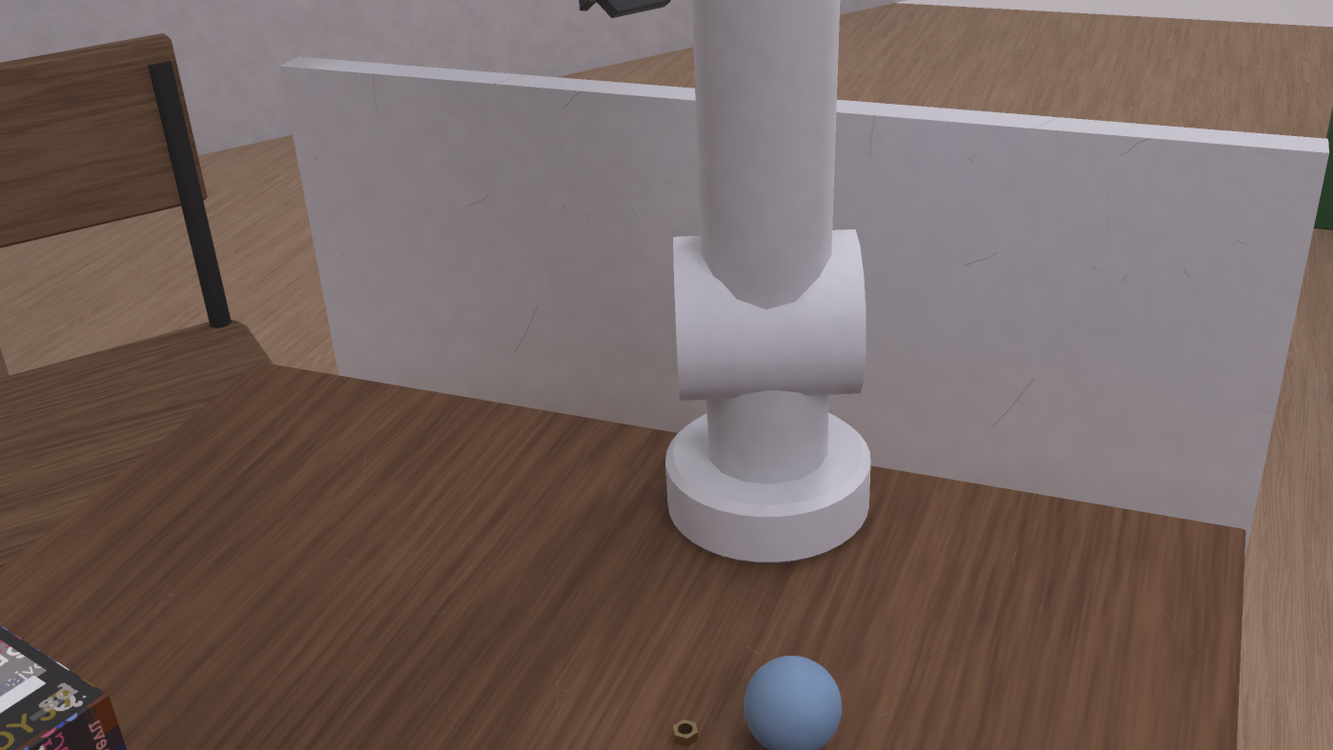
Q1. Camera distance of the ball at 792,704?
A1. 21.2 in

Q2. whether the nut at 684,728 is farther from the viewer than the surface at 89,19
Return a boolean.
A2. False

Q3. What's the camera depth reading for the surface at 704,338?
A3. 24.4 in

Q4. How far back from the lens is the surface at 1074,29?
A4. 172.6 in

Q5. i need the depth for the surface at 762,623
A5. 24.9 in

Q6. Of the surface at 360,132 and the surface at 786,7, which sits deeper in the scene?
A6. The surface at 360,132

